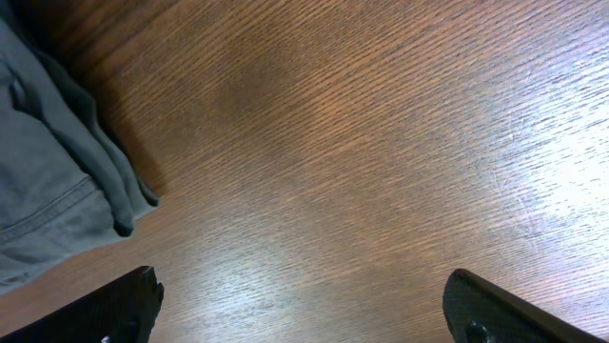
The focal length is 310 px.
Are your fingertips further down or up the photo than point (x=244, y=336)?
Up
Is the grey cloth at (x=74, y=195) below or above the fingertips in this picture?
Above
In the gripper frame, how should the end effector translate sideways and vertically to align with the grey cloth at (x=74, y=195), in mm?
146 millimetres left and 25 millimetres down
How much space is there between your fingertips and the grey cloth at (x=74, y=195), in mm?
About 178 millimetres
